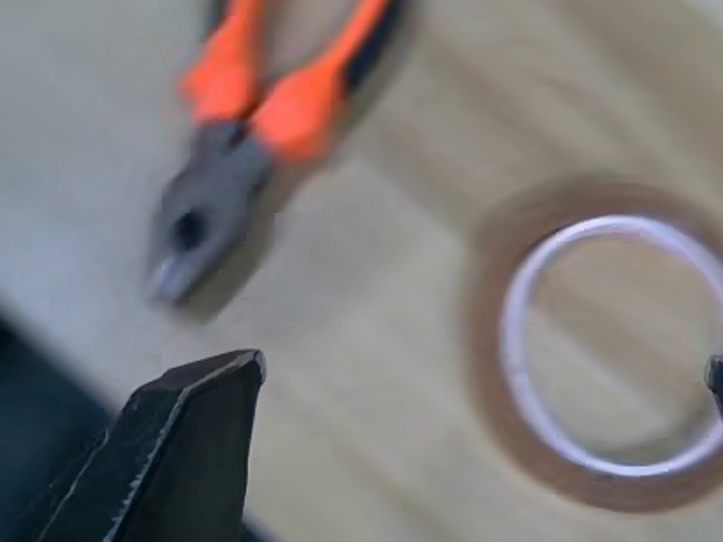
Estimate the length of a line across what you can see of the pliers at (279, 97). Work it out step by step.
Actual size ~ 4.3 cm
Opposite edges: (192, 65), (338, 119)
Size in the image = sqrt((338 - 192)**2 + (119 - 65)**2) = 156 px
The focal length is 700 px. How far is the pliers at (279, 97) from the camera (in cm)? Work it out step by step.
Depth = focal length * actual size / size in the image = 700 * 4.3 / 156 = 19.3 cm
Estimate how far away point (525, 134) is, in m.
0.217
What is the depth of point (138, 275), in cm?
18.6
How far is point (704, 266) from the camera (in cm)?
22.2
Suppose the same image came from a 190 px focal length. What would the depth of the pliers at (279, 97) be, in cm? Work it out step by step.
Depth = focal length * actual size / size in the image = 190 * 4.3 / 156 = 5.2 cm
